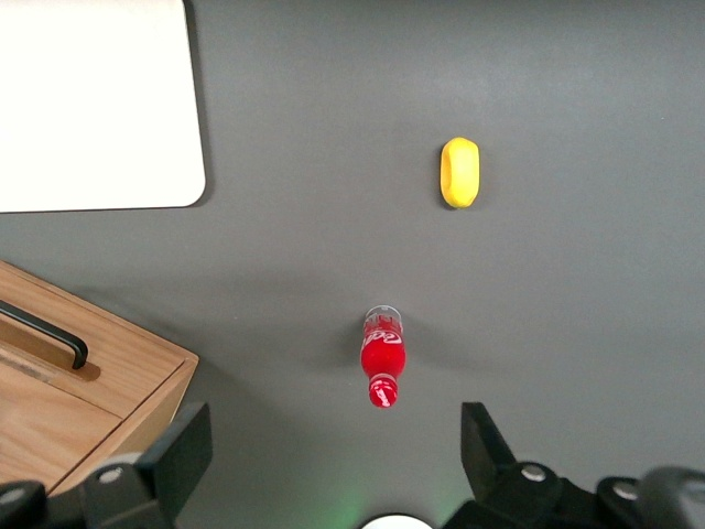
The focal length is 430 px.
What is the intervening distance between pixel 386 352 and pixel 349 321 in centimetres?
13.7

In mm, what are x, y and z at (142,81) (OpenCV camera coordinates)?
(-269, -229, 525)

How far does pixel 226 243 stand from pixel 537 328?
1.448ft

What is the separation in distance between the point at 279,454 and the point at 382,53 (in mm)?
586

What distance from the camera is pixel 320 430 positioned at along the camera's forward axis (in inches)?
25.16

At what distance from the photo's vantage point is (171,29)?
0.509 m

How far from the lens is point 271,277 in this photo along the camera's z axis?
1.911 ft

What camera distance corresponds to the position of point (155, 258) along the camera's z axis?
0.583m

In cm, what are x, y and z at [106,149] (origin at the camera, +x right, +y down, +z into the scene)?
(-32.8, -15.0, 54.8)

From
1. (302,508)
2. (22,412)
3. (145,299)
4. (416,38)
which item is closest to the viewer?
(22,412)

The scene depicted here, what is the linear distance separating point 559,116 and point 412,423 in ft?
1.521

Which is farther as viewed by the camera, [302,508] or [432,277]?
[302,508]

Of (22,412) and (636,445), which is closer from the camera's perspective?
(22,412)

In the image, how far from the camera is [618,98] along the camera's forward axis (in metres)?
0.508

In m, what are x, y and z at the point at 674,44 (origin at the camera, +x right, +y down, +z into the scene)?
(0.370, -0.257, 0.492)

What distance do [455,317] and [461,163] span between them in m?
0.213

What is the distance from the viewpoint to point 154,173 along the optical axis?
551mm

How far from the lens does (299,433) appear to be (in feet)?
2.107

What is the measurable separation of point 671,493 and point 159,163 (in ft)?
1.914

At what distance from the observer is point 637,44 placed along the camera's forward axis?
493 mm

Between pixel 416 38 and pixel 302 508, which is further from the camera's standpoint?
pixel 302 508

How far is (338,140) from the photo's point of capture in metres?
0.534

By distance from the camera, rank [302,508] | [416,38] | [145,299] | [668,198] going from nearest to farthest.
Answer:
[416,38], [668,198], [145,299], [302,508]
